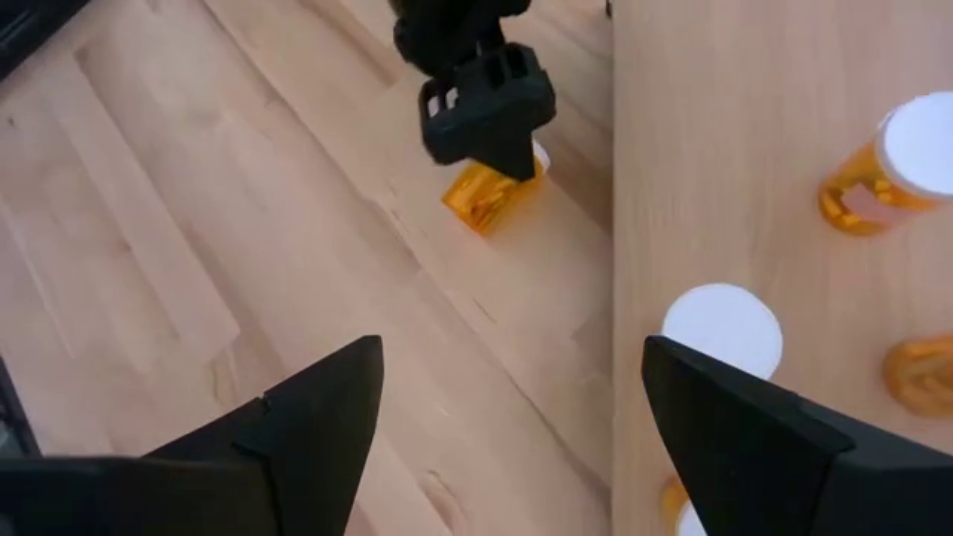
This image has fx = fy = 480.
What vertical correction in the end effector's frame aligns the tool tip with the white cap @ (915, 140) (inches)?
Move 1.5 in up.
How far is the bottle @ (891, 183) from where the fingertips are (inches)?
Distance is 7.8 in.
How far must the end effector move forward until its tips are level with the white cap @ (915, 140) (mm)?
105 mm.
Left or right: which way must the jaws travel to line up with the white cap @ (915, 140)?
Right!
